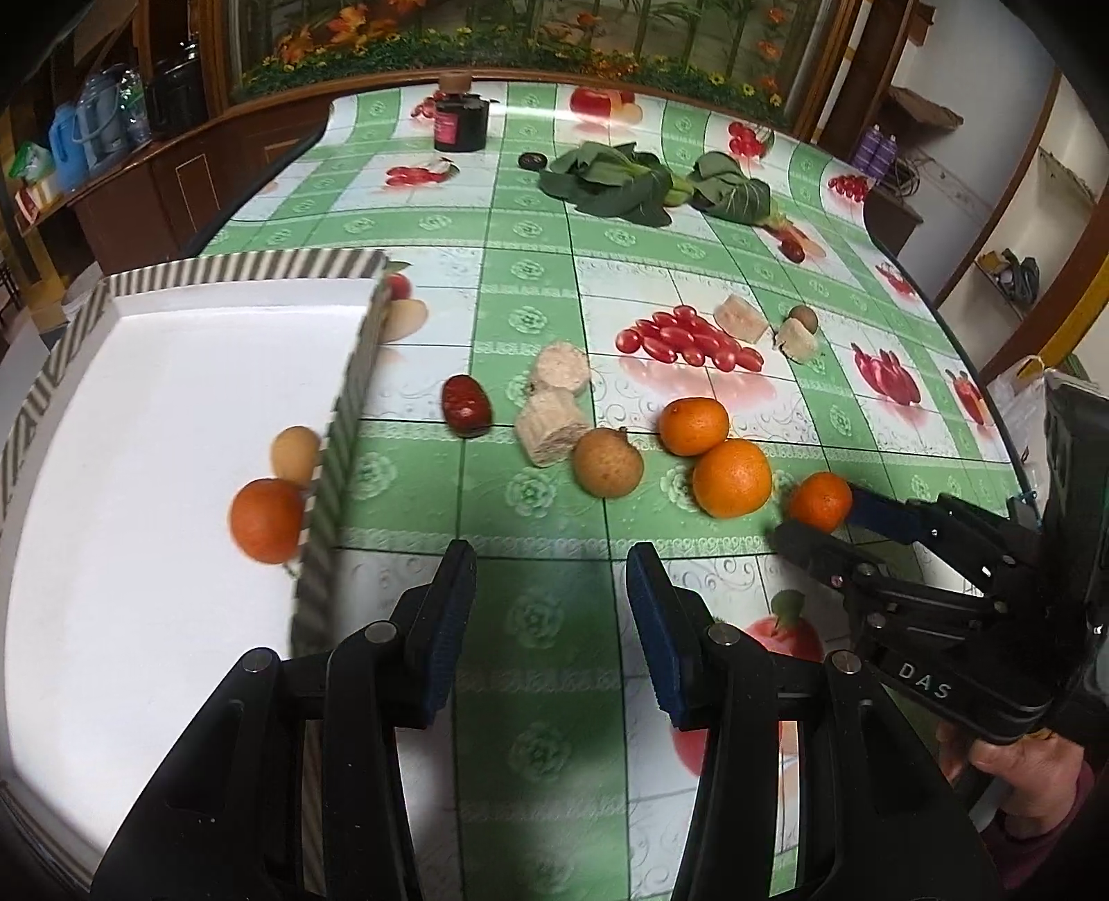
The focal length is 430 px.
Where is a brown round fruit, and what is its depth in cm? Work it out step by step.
Location: (608, 462)
Edges: (585, 433), (627, 495)
Size in pixels = √((627 - 585)² + (495 - 433)²) = 75 px
Actual size ≈ 2.9 cm
Depth = focal length × actual size / size in pixels = 430 × 2.9 / 75 = 16.6 cm
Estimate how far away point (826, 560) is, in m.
0.139
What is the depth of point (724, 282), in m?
0.279
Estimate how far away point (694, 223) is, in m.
0.330
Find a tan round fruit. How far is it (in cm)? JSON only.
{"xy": [294, 454], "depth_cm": 14.0}
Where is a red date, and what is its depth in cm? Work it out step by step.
Location: (467, 405)
Edges: (442, 412), (488, 400)
Size in pixels = √((488 - 442)² + (412 - 400)²) = 48 px
Actual size ≈ 2.0 cm
Depth = focal length × actual size / size in pixels = 430 × 2.0 / 48 = 17.9 cm
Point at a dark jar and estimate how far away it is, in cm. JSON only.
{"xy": [460, 124], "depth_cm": 32.8}
